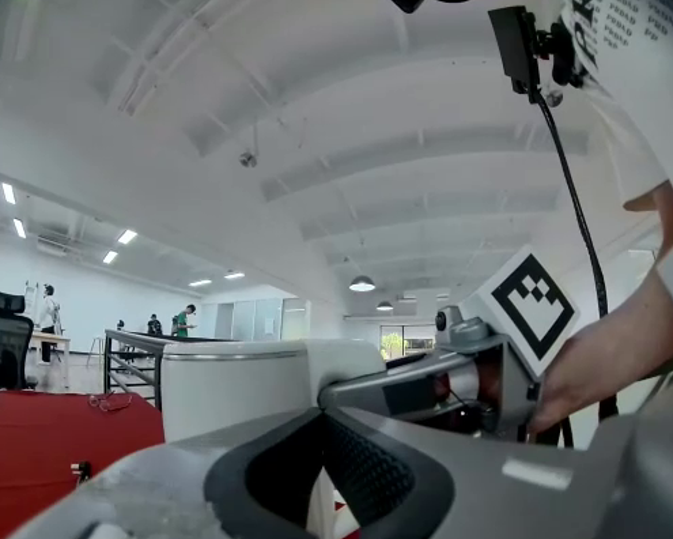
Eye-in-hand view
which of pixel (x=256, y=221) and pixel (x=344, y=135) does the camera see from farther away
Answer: pixel (x=256, y=221)
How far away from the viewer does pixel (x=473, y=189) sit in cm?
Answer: 329 cm
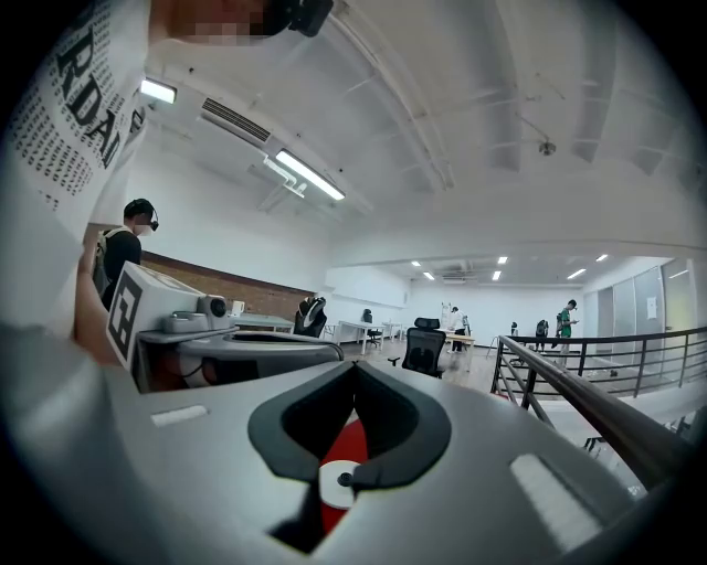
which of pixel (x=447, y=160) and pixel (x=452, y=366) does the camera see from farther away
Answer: pixel (x=452, y=366)
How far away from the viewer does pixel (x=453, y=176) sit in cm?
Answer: 217 cm
